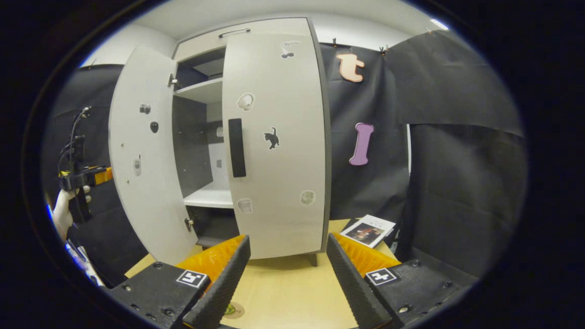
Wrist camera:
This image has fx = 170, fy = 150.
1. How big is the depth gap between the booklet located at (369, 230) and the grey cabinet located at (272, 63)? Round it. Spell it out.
twenty-six centimetres
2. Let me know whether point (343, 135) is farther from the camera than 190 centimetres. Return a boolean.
false
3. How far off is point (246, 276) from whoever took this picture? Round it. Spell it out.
fifty centimetres
